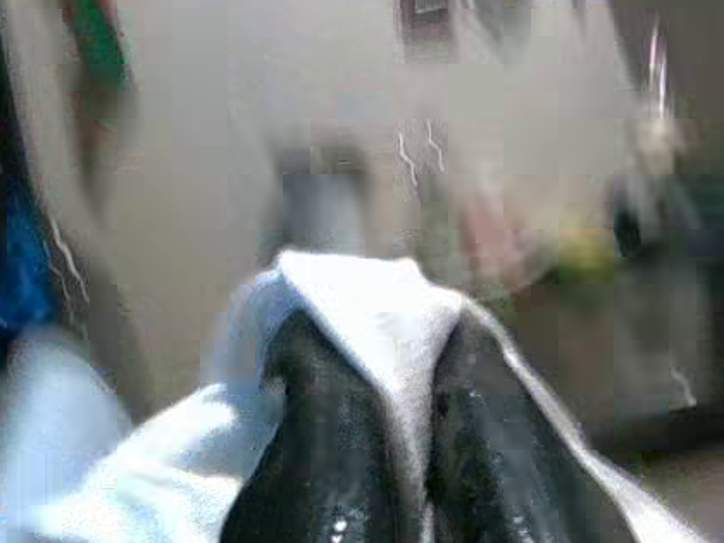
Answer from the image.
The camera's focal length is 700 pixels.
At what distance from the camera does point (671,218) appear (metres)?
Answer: Around 1.072m.
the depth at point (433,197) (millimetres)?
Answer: Maybe 1026mm.
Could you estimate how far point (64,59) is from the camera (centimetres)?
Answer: I'd say 92.1cm.
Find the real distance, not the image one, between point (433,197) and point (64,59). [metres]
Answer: It's about 0.537m.
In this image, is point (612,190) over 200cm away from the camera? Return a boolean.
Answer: false
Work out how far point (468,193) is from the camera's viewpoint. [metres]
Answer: 1.027m from the camera.
